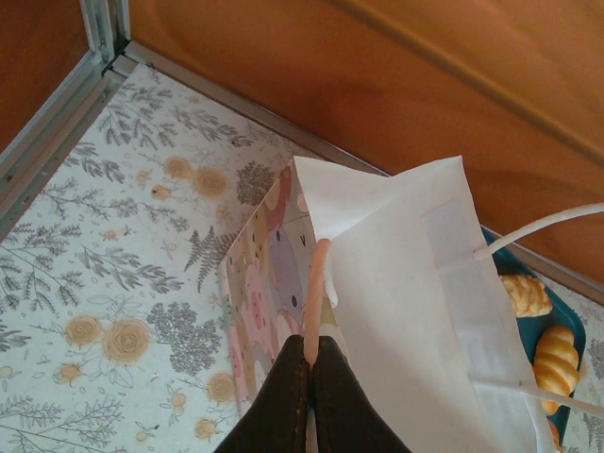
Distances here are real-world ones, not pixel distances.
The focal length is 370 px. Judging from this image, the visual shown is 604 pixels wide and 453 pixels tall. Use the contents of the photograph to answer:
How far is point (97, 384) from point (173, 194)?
20.7 cm

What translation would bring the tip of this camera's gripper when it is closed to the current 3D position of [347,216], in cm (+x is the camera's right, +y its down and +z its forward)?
(2.5, -3.8, 12.6)

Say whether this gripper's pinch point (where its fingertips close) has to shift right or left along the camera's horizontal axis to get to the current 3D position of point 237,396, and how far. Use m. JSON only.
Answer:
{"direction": "left", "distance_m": 0.068}

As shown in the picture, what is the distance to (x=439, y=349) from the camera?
23.4 centimetres

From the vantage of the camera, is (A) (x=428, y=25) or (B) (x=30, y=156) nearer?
(A) (x=428, y=25)

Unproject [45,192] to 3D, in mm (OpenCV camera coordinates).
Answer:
(-266, -34, 377)

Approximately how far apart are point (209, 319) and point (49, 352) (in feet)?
0.483

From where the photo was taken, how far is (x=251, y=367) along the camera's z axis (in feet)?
0.944

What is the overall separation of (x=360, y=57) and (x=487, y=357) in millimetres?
342

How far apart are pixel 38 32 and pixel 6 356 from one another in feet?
1.061

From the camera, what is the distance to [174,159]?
438mm

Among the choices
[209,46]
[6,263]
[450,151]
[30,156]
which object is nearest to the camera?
[6,263]

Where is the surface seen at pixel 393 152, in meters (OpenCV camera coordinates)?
(0.131, -0.106, 0.534)

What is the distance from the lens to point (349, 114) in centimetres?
49.8

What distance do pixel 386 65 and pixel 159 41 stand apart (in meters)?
0.298

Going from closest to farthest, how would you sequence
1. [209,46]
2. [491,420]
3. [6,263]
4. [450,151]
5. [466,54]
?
[491,420]
[6,263]
[466,54]
[209,46]
[450,151]

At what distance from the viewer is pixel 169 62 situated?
488 millimetres

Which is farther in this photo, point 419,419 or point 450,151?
point 450,151

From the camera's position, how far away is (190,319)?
387mm

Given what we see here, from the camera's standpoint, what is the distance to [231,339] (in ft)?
1.233

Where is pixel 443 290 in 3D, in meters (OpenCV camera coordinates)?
(0.089, 0.041, 0.234)

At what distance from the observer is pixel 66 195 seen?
383mm

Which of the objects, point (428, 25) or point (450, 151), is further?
point (450, 151)

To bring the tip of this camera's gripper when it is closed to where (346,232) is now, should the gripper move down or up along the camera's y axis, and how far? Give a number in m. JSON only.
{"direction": "up", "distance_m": 0.028}

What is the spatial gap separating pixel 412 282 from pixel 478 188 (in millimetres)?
372

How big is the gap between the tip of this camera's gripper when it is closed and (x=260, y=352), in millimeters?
175

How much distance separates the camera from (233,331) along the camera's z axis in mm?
366
